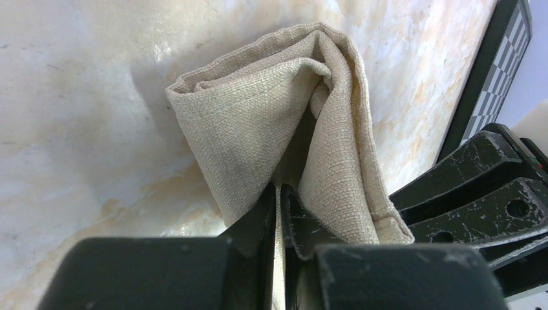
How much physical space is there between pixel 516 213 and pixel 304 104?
9.9cm

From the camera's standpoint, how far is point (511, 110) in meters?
0.602

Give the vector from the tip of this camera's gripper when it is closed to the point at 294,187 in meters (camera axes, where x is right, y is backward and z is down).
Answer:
(0.008, 0.007, -0.003)

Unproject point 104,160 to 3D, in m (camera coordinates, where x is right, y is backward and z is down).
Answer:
(-0.057, -0.091, 0.002)

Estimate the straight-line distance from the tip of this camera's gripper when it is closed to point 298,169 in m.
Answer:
0.017

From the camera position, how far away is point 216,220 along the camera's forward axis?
13.7 cm

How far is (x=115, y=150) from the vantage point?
9.2 cm

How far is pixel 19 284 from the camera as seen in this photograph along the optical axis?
86 mm

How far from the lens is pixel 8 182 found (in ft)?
0.247

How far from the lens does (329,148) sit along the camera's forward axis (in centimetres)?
10.6

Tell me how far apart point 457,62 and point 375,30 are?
21.0 centimetres

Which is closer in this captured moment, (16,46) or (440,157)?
(16,46)

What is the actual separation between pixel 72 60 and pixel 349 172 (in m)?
0.093

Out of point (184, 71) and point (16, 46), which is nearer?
point (16, 46)

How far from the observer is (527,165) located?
12.5cm

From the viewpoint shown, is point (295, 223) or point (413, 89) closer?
point (295, 223)

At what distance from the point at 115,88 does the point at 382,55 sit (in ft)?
0.561

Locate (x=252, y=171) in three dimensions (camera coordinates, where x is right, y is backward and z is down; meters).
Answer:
(-0.011, -0.115, 0.007)

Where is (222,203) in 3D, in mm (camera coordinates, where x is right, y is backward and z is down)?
(-23, -115, 20)

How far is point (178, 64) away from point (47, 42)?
0.117 ft

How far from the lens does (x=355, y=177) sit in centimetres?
10.3

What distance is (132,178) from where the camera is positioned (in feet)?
0.326

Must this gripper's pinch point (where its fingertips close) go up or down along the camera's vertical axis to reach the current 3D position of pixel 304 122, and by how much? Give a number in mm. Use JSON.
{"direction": "up", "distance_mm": 35}

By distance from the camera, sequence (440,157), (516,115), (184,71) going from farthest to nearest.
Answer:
(516,115) > (440,157) > (184,71)

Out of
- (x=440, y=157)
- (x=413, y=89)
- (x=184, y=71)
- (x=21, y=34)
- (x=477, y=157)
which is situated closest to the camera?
(x=21, y=34)

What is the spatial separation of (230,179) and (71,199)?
5.2 cm

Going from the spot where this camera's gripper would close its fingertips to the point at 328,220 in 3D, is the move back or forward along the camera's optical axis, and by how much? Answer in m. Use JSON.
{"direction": "back", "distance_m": 0.048}
